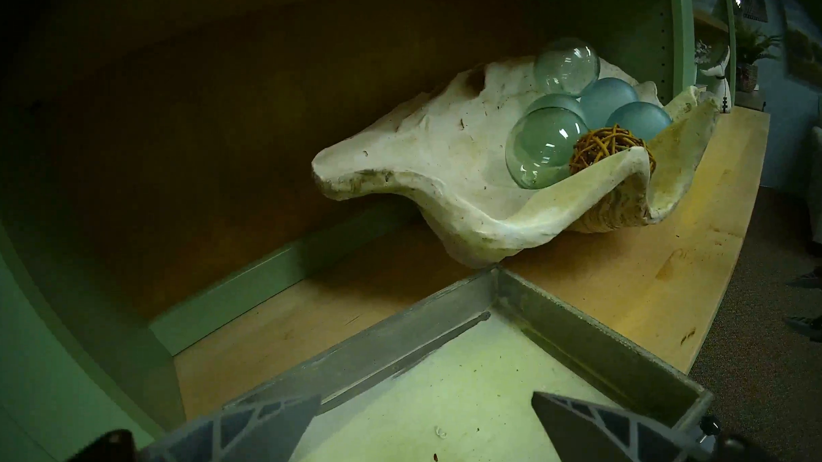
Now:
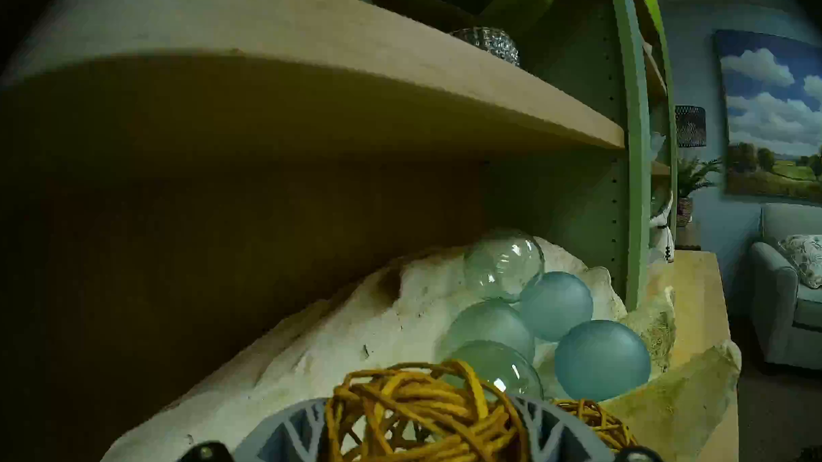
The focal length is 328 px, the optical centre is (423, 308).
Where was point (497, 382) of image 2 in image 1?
[561, 131]
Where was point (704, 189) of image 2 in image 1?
[767, 60]
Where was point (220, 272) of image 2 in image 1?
[349, 72]
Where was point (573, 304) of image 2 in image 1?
[622, 100]
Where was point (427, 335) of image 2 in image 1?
[504, 123]
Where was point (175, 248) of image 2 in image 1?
[319, 52]
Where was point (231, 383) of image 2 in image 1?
[380, 130]
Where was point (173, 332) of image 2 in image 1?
[320, 116]
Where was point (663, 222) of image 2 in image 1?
[721, 73]
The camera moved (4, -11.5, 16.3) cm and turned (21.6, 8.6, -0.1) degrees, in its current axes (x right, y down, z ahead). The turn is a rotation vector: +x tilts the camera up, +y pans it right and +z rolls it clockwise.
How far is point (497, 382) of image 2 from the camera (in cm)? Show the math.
Match in image 1: (561, 131)
Lens distortion: too large to triangulate
Estimated depth: about 26.5 cm
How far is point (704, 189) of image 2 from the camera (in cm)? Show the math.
Match in image 1: (767, 60)
Lens distortion: too large to triangulate
Estimated depth: about 206.1 cm
